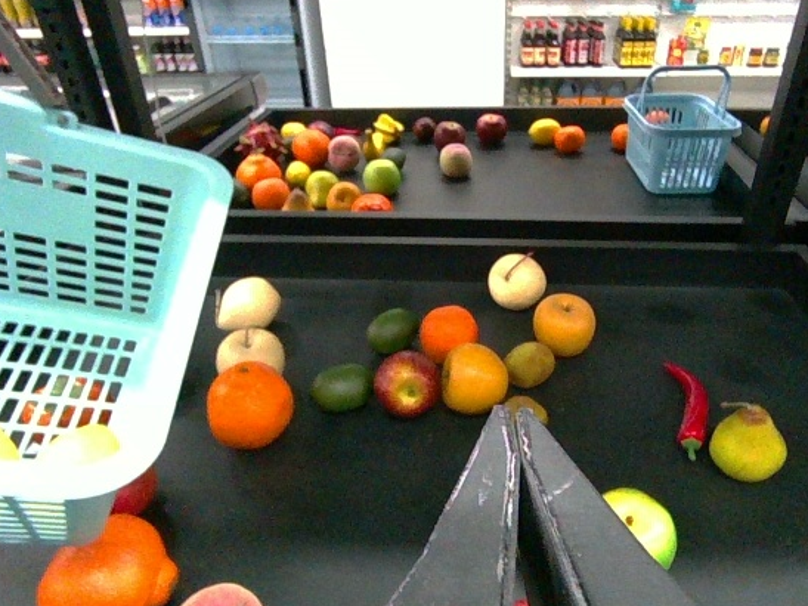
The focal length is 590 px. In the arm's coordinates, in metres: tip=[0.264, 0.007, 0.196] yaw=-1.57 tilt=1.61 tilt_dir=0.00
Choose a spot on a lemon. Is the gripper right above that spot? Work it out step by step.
Lemon: at (77, 445)
Where the gripper would land: below the picture
Offset right in the picture ≈ -0.298 m
Offset up in the picture ≈ 0.250 m
Picture right, in the arm's axes = (cos(yaw), sin(yaw)) = (cos(-1.57), sin(-1.57)) = (0.001, -1.000)
Picture up, in the arm's axes = (-sin(yaw), cos(yaw)) = (1.000, 0.001)
Move = offset right · picture right + offset up · picture up = -0.298 · (0.001, -1.000) + 0.250 · (1.000, 0.001) = (0.250, 0.298) m
Goal = tip + move = (0.264, 0.007) + (0.250, 0.298) = (0.514, 0.305) m
Length of the move = √(0.250² + 0.298²) = 0.389 m
Lined up (within 0.02 m)? 0.389 ≥ 0.02, so no
